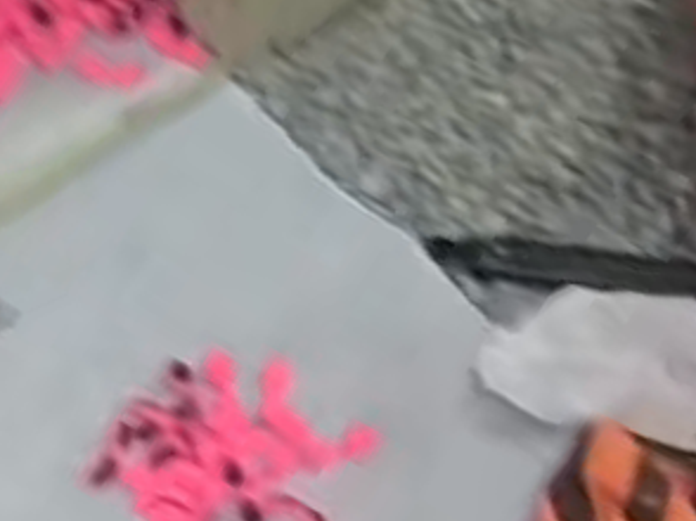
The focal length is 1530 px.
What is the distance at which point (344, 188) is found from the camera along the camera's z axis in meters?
0.535

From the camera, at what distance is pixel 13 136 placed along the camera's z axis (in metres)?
0.510

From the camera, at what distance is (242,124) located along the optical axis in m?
0.540

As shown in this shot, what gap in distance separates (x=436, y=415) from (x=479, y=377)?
2.0 cm

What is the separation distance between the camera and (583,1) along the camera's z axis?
0.590m

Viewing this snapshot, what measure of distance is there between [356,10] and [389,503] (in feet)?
0.643

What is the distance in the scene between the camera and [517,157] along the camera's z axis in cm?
55.1

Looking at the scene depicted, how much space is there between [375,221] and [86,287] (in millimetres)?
102

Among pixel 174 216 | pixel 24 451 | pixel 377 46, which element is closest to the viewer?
pixel 24 451

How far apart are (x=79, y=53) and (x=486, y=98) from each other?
0.484 feet

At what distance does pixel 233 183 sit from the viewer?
52.7cm

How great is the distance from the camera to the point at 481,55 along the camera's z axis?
1.883 ft

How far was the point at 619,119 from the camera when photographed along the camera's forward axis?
56.6cm

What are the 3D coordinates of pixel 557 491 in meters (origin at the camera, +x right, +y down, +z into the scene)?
(0.064, 0.071, 0.471)

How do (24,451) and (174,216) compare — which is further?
(174,216)

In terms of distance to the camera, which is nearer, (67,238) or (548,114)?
(67,238)

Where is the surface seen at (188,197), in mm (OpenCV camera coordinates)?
(-54, -21, 521)

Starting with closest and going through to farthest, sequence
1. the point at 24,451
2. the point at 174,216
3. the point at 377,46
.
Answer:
1. the point at 24,451
2. the point at 174,216
3. the point at 377,46

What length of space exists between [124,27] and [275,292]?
106mm

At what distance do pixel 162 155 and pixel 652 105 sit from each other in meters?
0.181

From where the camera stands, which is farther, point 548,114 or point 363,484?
point 548,114

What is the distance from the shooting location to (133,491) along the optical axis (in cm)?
46.5

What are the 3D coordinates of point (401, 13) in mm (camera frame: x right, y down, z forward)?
(19, -91, 576)
